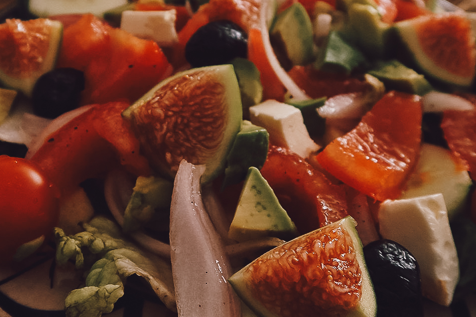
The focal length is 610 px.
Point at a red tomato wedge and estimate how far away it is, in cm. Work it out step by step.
Pixel: (87, 145)
Endpoints: (29, 160), (132, 134)
Apparent size = sqrt((132 - 29)^2 + (160 - 134)^2) = 106 px
True size ≈ 3.2 cm
Depth = focal length * true size / apparent size = 610 * 3.2 / 106 = 18.4 cm
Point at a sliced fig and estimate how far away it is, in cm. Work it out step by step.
Pixel: (311, 284)
Endpoints: (236, 292), (369, 277)
Apparent size = sqrt((369 - 236)^2 + (292 - 277)^2) = 134 px
True size ≈ 3.1 cm
Depth = focal length * true size / apparent size = 610 * 3.1 / 134 = 14.1 cm
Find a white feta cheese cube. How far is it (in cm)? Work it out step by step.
Pixel: (424, 241)
Endpoints: (404, 200), (451, 301)
Apparent size = sqrt((451 - 404)^2 + (301 - 200)^2) = 111 px
True size ≈ 2.9 cm
Depth = focal length * true size / apparent size = 610 * 2.9 / 111 = 15.9 cm
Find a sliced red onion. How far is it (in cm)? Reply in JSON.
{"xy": [203, 291], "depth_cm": 15.1}
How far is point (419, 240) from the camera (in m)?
0.158
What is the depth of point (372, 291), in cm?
14.7
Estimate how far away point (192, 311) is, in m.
0.147
